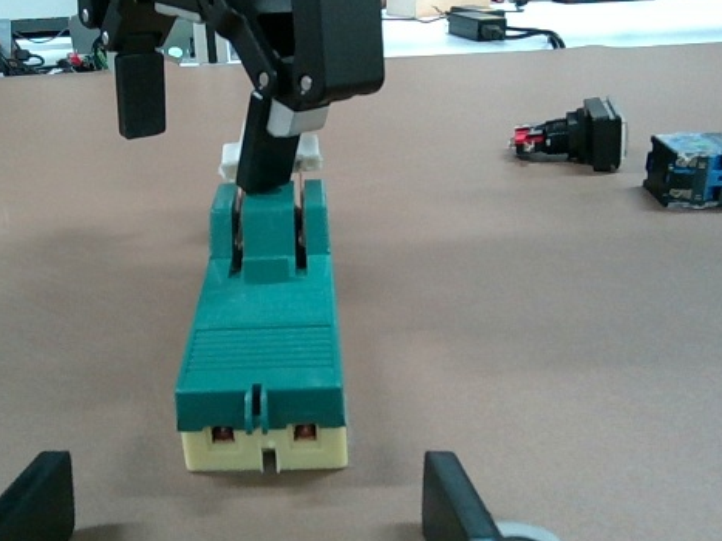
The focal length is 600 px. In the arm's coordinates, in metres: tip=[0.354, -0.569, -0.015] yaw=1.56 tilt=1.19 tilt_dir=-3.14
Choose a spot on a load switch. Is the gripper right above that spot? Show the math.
Load switch: pixel (258, 345)
Spot straight below the gripper: (248, 486)
Error right in the image ≈ 0.005 m
Error up in the image ≈ 0.016 m
Image right, in the arm's axes = (cos(yaw), sin(yaw)) = (cos(1.56), sin(1.56)) = (0.011, 1.000)
Image up, in the arm's axes = (-sin(yaw), cos(yaw)) = (-1.000, 0.011)
Move = error right * image right + error up * image up = 0.005 * (0.011, 1.000) + 0.016 * (-1.000, 0.011) = (-0.016, 0.005) m
Goal = tip + move = (0.354, -0.569) + (-0.016, 0.005) = (0.338, -0.564) m
Distance to move = sqrt((-0.016)^2 + 0.005^2) = 0.017 m
Lined up (within 0.02 m)? 0.017 < 0.02, so yes
